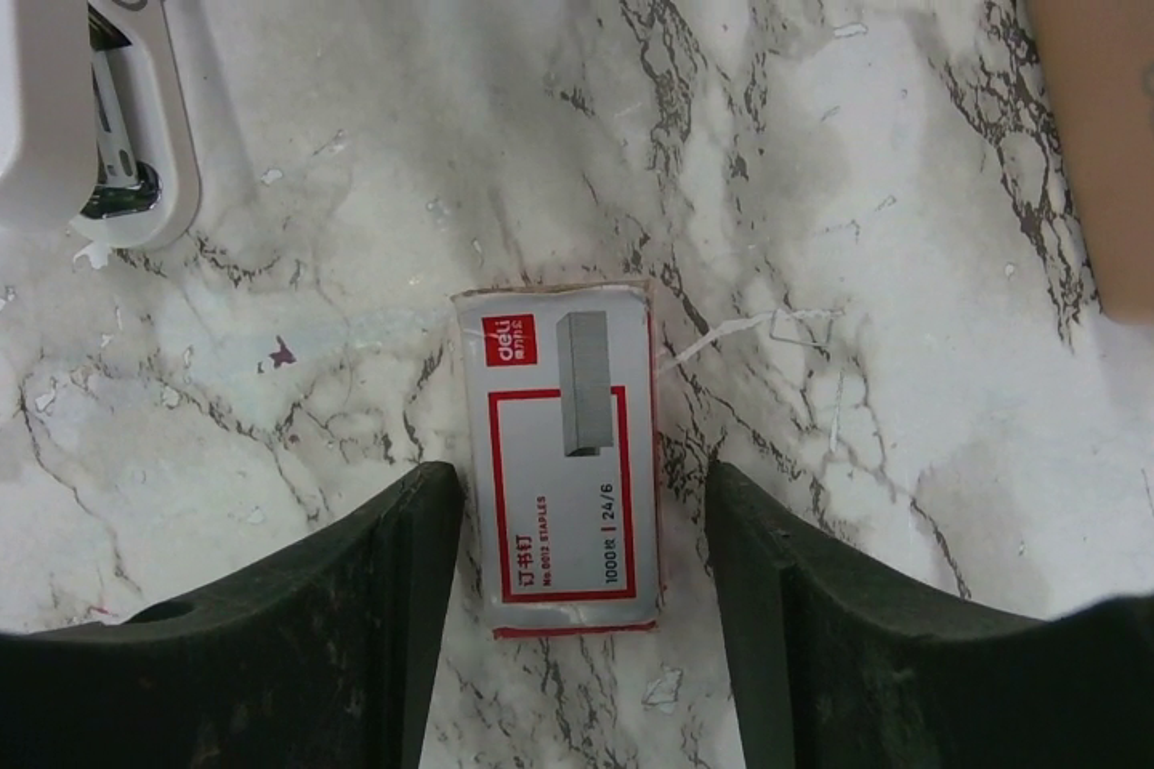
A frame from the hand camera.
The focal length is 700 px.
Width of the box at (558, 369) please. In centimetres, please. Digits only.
3.6
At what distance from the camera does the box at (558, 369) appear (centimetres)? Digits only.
13.5
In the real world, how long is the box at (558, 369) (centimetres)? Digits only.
7.0
